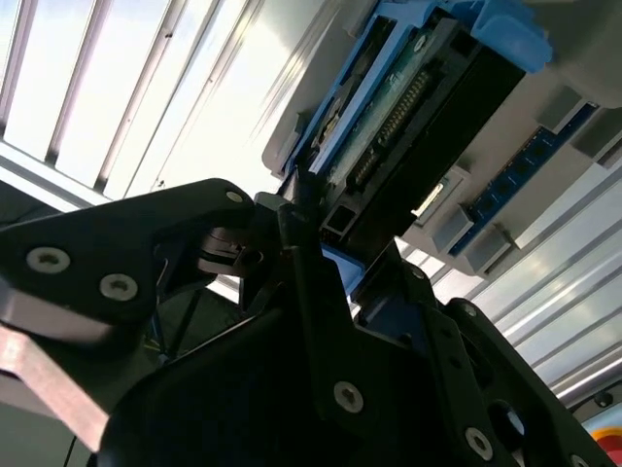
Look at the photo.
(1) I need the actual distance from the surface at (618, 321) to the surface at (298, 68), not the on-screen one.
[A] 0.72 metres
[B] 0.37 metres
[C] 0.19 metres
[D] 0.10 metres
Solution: B
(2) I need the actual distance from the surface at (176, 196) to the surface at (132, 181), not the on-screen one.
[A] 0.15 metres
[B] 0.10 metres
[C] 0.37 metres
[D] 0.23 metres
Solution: D
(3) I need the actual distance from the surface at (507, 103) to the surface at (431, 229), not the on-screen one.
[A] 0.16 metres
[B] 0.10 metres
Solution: B
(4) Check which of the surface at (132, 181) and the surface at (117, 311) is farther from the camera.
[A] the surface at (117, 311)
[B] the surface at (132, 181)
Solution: B
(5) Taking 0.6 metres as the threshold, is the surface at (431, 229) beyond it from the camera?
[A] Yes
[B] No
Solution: B
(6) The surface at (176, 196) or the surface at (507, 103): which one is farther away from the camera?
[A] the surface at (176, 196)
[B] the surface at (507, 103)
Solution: B
